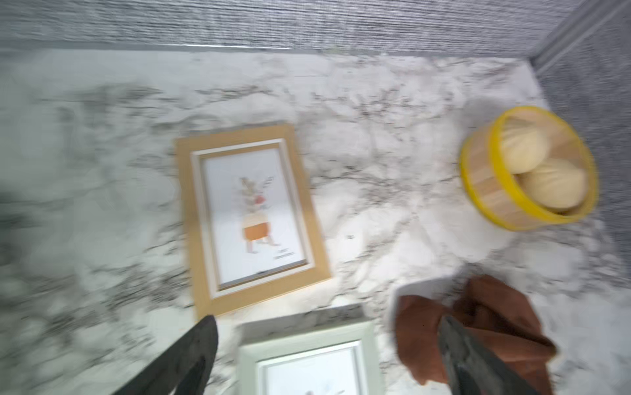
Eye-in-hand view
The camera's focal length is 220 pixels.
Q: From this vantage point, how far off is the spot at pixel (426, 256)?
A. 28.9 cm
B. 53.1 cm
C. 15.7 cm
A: A
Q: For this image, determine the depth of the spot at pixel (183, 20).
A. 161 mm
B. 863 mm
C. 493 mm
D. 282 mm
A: D
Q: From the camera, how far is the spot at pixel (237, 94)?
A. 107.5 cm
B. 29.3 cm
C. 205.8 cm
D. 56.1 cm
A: B
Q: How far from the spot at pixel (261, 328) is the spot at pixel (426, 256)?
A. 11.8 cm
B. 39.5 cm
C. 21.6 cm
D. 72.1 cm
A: C
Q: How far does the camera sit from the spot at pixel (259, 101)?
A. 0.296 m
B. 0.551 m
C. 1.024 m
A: A
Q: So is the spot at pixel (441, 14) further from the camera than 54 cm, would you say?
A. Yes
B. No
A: B
